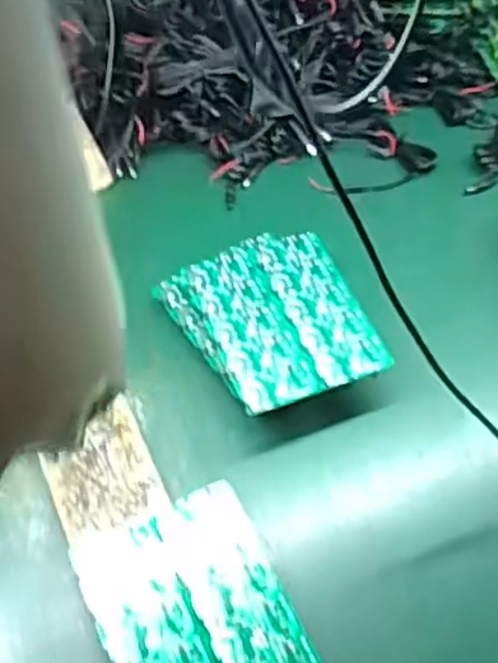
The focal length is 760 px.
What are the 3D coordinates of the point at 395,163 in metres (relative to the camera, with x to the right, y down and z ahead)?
(0.156, -0.175, 0.828)

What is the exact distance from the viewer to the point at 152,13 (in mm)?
848

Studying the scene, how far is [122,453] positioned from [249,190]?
345 mm

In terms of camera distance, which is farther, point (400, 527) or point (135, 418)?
point (135, 418)

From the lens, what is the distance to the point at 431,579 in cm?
55.1

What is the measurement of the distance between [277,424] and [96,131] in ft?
1.315

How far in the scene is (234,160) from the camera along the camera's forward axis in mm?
831

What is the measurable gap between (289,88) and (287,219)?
14.7 centimetres

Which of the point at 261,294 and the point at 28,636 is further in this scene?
the point at 261,294

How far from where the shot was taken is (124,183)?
828 millimetres

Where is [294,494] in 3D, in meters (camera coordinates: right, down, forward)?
(0.037, 0.130, 0.592)

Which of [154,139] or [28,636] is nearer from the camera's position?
[28,636]

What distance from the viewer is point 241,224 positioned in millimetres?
806

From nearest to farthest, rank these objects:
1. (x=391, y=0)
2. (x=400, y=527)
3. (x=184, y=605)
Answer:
(x=184, y=605)
(x=400, y=527)
(x=391, y=0)

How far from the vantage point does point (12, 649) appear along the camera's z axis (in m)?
0.528

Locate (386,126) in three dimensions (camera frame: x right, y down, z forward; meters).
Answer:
(0.152, -0.222, 0.862)

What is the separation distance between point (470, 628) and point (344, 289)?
29.8 cm

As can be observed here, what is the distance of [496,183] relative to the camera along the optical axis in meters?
0.807

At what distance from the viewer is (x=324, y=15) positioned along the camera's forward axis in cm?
84.6

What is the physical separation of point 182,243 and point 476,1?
0.454 meters

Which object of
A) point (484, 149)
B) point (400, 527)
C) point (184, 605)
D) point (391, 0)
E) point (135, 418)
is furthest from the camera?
point (391, 0)

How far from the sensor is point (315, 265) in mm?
686

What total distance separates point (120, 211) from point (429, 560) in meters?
0.477
